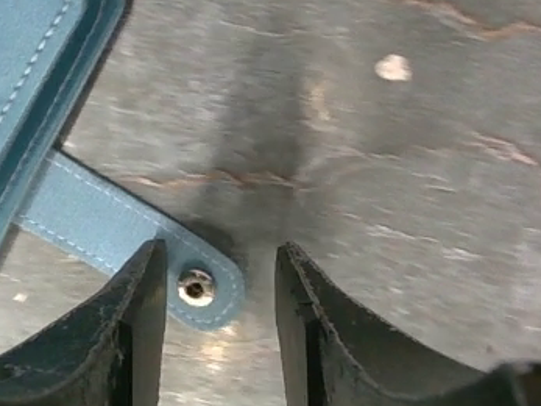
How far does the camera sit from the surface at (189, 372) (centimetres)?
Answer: That's 16.6 centimetres.
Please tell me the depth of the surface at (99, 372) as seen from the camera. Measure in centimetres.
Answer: The camera is 9.4 centimetres from the surface at (99, 372).
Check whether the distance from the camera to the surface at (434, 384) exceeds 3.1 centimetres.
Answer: yes
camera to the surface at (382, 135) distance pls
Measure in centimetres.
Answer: Maybe 15.2 centimetres.
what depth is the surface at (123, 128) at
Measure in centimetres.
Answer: Roughly 14.6 centimetres from the viewpoint.
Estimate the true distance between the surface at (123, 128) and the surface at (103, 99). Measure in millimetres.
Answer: Approximately 9 millimetres.
